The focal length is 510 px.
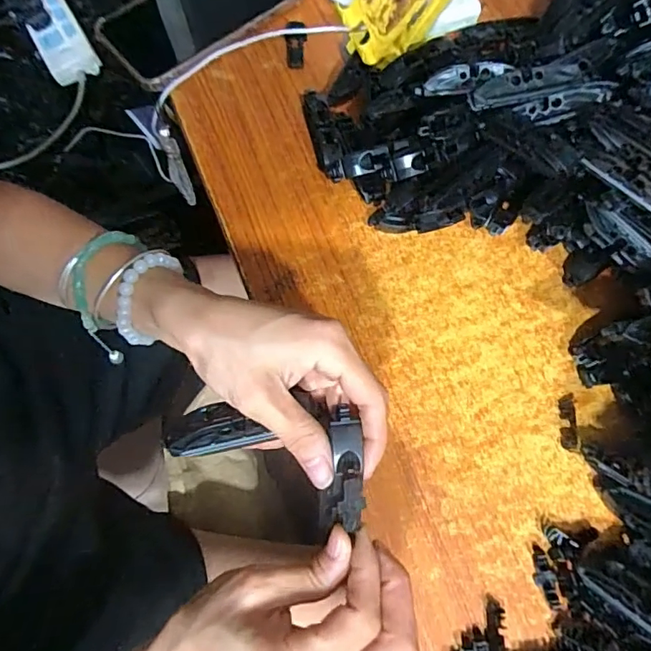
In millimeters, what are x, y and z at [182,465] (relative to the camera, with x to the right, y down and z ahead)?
(-154, 149, 555)

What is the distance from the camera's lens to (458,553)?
12.83 inches

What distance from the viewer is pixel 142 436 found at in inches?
34.31

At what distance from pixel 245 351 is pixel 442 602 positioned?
0.680ft

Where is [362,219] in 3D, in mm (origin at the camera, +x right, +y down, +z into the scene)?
(28, -83, 391)

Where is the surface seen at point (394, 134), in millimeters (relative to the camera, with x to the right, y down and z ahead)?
(52, -145, 379)

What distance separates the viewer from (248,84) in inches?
16.49

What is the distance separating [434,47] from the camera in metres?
0.395

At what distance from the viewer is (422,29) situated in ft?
1.344

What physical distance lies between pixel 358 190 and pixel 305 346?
19.2 centimetres

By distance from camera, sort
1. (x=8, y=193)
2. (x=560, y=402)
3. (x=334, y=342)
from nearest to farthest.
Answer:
1. (x=334, y=342)
2. (x=8, y=193)
3. (x=560, y=402)

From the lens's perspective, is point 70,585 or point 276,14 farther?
point 276,14

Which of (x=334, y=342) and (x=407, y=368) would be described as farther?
(x=407, y=368)

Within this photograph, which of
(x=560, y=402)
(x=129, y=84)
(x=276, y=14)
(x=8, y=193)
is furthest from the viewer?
(x=129, y=84)

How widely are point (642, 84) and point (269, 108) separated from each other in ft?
0.886

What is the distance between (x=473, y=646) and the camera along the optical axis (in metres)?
0.307

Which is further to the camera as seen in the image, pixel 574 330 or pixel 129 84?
pixel 129 84

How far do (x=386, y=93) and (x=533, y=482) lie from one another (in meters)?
0.303

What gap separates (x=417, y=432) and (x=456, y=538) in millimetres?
69

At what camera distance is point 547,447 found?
13.73 inches

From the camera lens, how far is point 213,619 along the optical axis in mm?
236

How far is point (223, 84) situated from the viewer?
16.56 inches

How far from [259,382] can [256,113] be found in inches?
10.54
